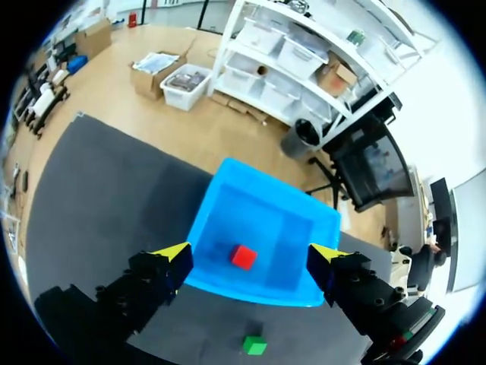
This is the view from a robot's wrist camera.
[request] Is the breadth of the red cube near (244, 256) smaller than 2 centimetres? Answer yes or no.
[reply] No.
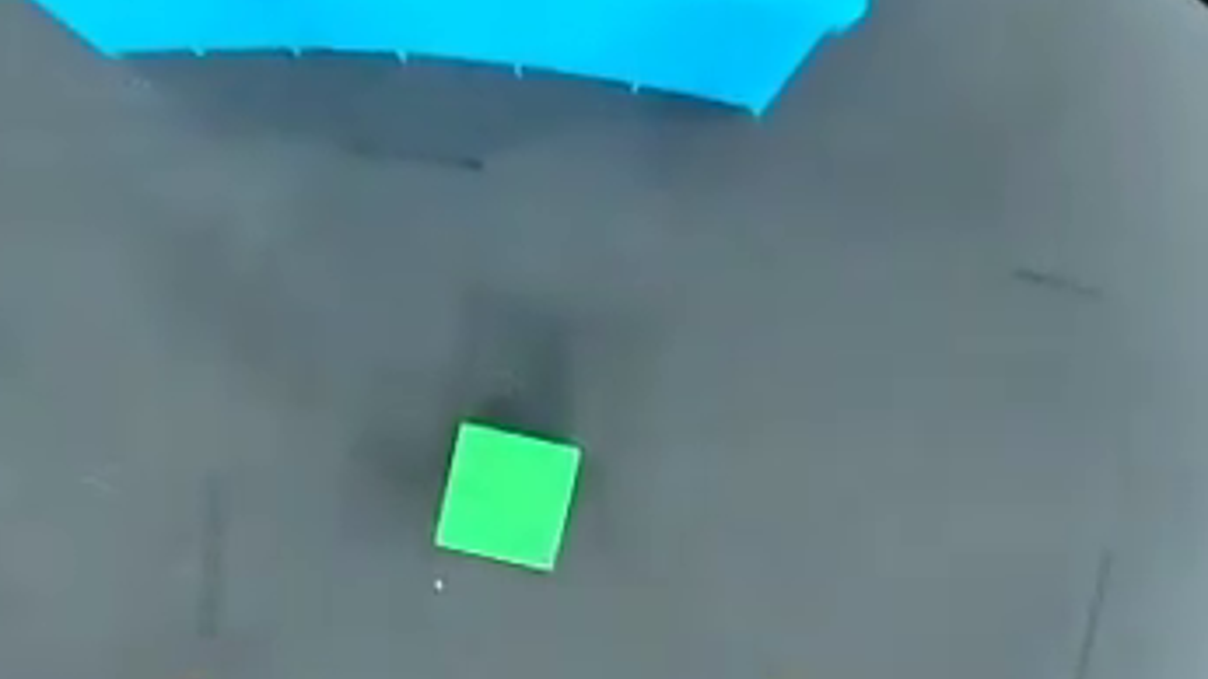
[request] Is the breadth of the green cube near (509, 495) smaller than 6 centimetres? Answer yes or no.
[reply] Yes.
